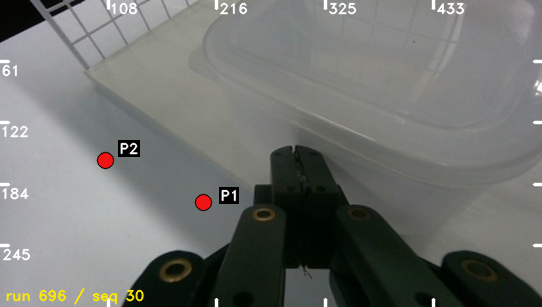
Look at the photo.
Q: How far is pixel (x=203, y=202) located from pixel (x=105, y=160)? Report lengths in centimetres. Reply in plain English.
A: Looks like 8 centimeters.
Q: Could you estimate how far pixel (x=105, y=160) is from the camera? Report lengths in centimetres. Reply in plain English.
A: About 19 centimeters.
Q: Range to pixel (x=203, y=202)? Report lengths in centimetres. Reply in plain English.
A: I'd estimate 16 centimeters.
